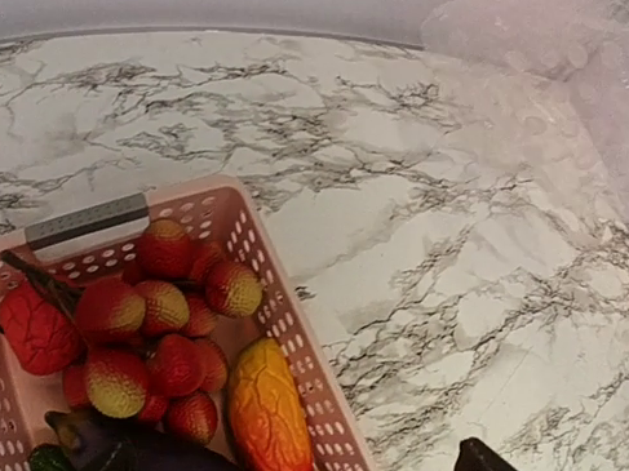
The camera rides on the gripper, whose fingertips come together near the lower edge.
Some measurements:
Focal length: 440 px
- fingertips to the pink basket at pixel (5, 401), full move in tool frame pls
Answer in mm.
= 195 left, 111 down, 109 forward
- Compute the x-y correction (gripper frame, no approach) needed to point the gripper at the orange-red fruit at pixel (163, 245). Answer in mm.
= 81 left, 25 down
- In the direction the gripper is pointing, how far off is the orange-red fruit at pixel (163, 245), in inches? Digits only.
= 7.0
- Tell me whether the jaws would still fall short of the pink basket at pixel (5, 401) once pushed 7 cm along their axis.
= yes
